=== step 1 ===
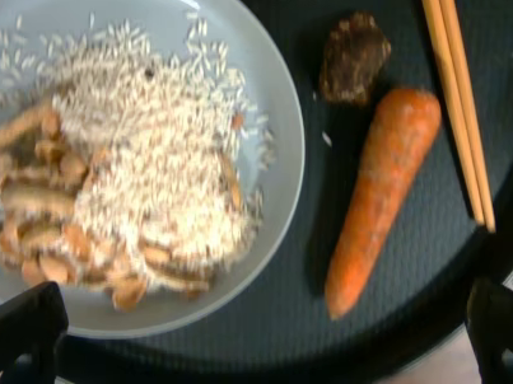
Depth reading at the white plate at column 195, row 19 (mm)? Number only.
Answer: 204
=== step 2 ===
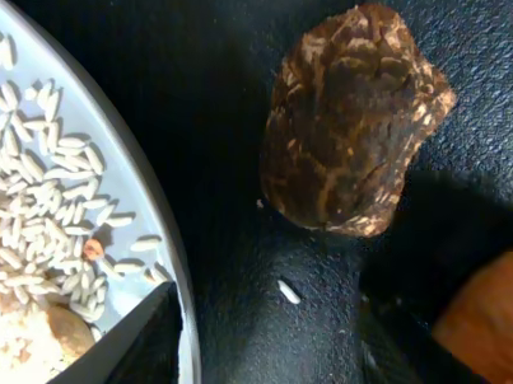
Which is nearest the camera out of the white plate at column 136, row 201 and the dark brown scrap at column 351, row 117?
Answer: dark brown scrap
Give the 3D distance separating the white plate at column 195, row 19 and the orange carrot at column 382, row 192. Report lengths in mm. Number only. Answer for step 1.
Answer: 125
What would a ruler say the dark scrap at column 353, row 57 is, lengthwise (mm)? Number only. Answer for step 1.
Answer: 47
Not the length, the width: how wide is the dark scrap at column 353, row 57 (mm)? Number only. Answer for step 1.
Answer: 30
